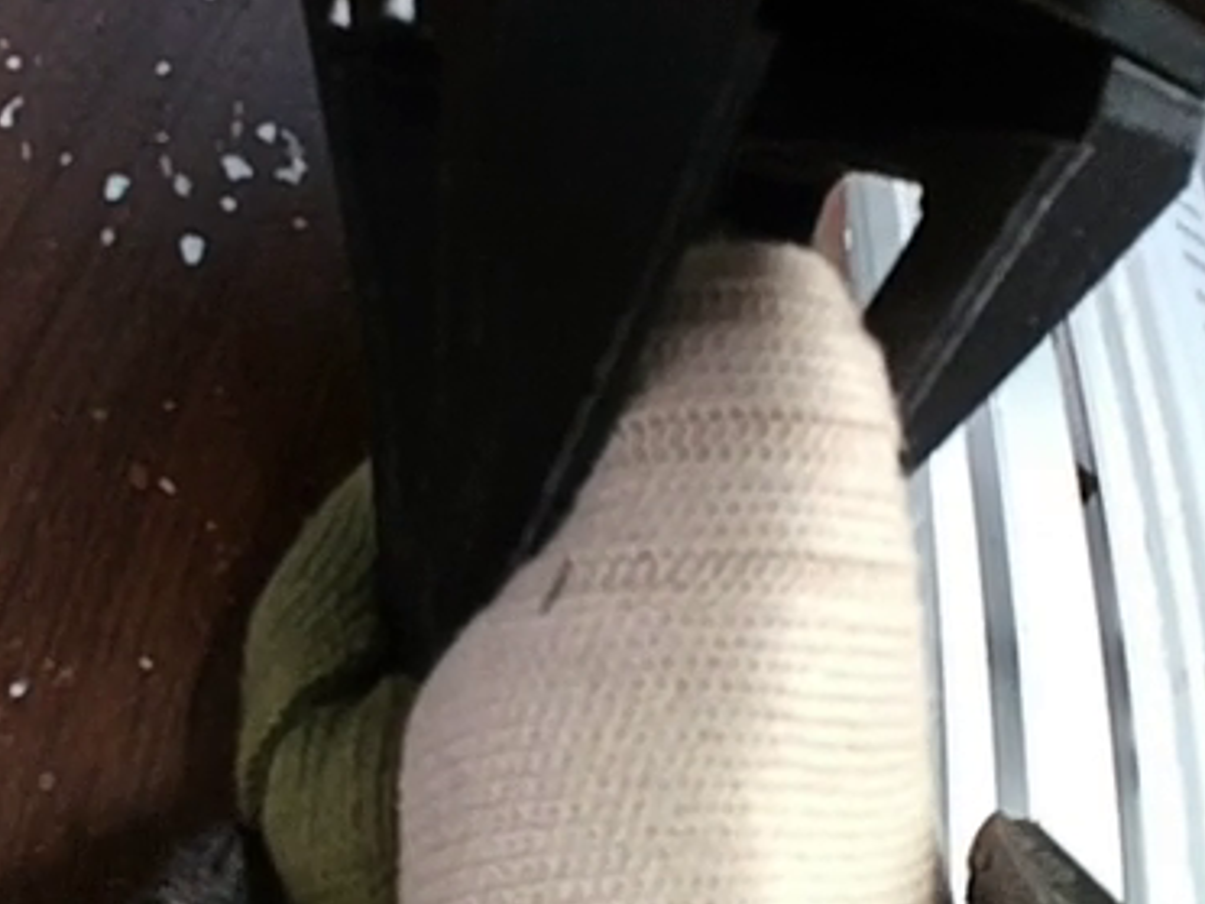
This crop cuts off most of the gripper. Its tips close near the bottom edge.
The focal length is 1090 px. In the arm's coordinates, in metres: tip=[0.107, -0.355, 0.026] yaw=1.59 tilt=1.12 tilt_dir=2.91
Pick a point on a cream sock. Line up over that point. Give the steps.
Cream sock: at (678, 863)
Spot straight below the gripper: (618, 883)
Error right in the picture ≈ -0.009 m (as if seen from straight overhead; perspective puts the point's pixel right of the landing spot)
Error up in the picture ≈ -0.002 m
Picture right, in the arm's axes = (cos(yaw), sin(yaw)) = (cos(1.59), sin(1.59)) = (-0.019, 1.000)
Picture up, in the arm's axes = (-sin(yaw), cos(yaw)) = (-1.000, -0.019)
Move = error right × picture right + error up × picture up = -0.009 × (-0.019, 1.000) + (-0.002) × (-1.000, -0.019) = (0.002, -0.009) m
Goal = tip + move = (0.107, -0.355) + (0.002, -0.009) = (0.109, -0.364) m
Length of the move = √(0.002² + (-0.009)²) = 0.009 m
Lined up before moving (within 0.02 m)? 0.009 < 0.02, so yes
